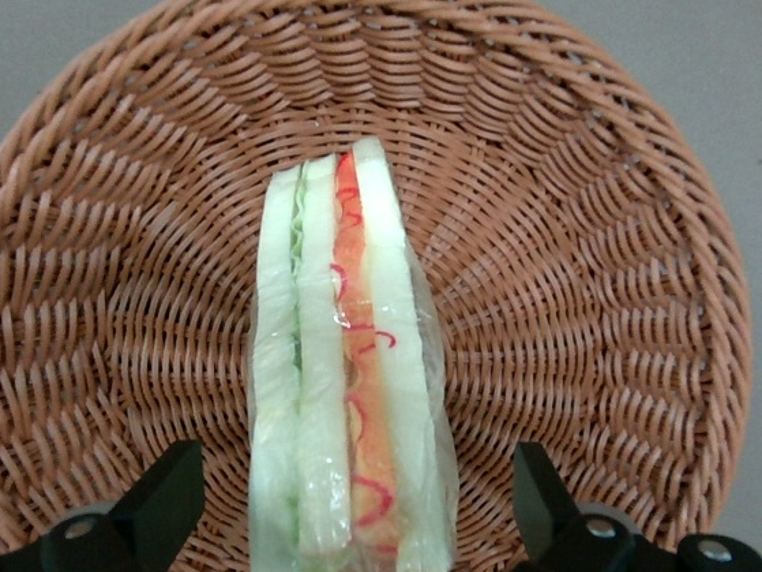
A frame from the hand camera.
The distance from the fingertips to the round reddish-brown wicker basket at column 603, row 290 is thirteen centimetres.
